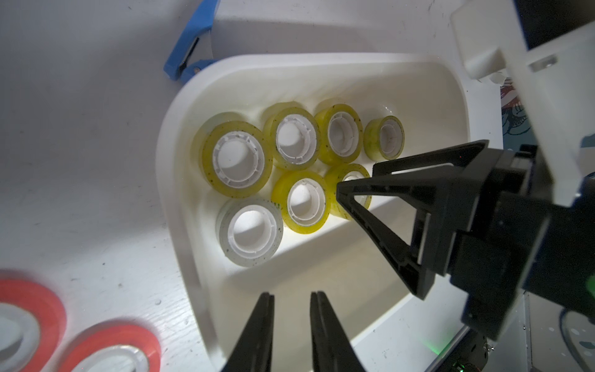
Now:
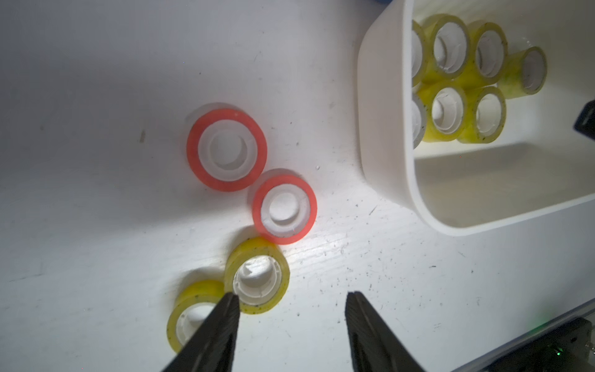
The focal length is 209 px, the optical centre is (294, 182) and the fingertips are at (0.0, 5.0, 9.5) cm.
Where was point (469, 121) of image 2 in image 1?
[332, 205]
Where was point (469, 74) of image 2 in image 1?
[325, 158]
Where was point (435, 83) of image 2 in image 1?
[288, 176]
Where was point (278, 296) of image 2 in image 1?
out of view
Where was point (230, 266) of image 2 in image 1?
out of view
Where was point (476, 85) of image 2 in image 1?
[335, 166]
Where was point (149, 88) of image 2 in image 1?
out of view
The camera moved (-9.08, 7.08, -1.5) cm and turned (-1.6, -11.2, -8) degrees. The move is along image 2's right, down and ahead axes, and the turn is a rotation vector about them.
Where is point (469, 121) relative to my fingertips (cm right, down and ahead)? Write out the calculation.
Match in image 1: (332, 205)
Lens distortion: small
With the camera's turn undone = (332, 205) rotated by (1.6, 11.2, 8) degrees = (373, 209)
Shift in x = 373 − 469 = -96 px
Pixels from centre = 373 − 294 = 79 px
Depth = (focal length × move right − pixels from centre × move ahead) / shift = (209 × (-9.08) − 79 × (-1.5)) / (-96) = (-1897.72 − (-118.5)) / (-96) = -1779.22 / (-96) = 18.5 cm
Right of the camera ≈ 15.5 cm
Down from the camera ≈ -5.1 cm
Offset = (right, down, depth) − fingertips = (15.5, -5.1, 18.5) − (0.0, 5.0, 9.5) = (15.5, -10.1, 9.0) cm
Between the fingers? no
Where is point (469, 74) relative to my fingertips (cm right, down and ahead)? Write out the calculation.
Match in image 1: (325, 158)
Lens distortion: small
With the camera's turn undone = (325, 158) rotated by (1.6, 11.2, 8) degrees = (372, 158)
Shift in x = 372 − 469 = -97 px
Pixels from centre = 372 − 294 = 78 px
Depth = (focal length × move right − pixels from centre × move ahead) / shift = (209 × (-9.08) − 78 × (-1.5)) / (-97) = (-1897.72 − (-117)) / (-97) = -1780.72 / (-97) = 18.4 cm
Right of the camera ≈ 15.5 cm
Down from the camera ≈ -9.0 cm
Offset = (right, down, depth) − fingertips = (15.5, -9.0, 18.4) − (0.0, 5.0, 9.5) = (15.5, -14.0, 8.9) cm
Between the fingers? no
